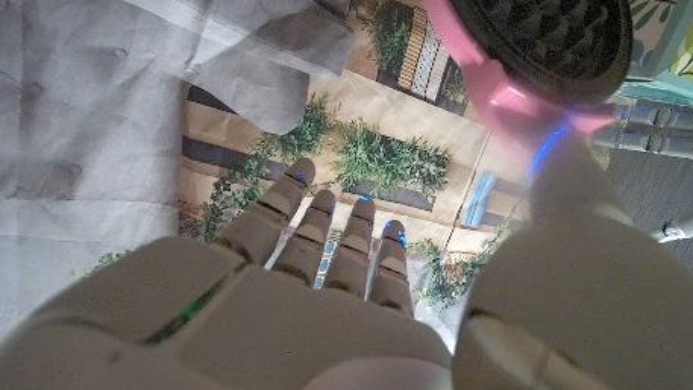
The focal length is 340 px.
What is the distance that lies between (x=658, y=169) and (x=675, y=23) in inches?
77.07

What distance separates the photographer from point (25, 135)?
462 mm

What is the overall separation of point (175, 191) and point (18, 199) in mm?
178

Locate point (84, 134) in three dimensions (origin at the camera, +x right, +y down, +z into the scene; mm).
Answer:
(-351, -74, 485)

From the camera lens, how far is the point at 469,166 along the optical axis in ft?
2.29

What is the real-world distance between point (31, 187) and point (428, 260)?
669mm

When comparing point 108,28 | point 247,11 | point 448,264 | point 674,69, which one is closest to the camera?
point 674,69

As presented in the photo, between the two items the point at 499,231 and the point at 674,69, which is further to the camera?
the point at 499,231

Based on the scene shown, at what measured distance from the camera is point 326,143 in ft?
1.89

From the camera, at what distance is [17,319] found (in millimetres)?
524

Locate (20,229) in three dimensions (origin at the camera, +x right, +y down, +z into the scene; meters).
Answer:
(-0.438, 0.045, 0.489)

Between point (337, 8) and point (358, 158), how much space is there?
0.22 meters

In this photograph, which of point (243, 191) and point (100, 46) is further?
point (243, 191)

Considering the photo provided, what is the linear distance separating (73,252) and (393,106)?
1.779 ft

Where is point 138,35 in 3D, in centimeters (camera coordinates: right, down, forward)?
(-26.7, -19.0, 46.7)

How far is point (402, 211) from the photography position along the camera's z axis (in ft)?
2.24

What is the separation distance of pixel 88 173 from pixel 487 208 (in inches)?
28.96

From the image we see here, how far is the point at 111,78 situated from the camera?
1.553 feet

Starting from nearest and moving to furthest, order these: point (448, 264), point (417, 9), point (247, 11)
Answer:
1. point (247, 11)
2. point (417, 9)
3. point (448, 264)

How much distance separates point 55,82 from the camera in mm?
453

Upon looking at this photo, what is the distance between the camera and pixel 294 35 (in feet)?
1.73

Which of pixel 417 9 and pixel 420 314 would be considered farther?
pixel 420 314

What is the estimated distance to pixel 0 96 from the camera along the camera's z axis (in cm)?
44.1
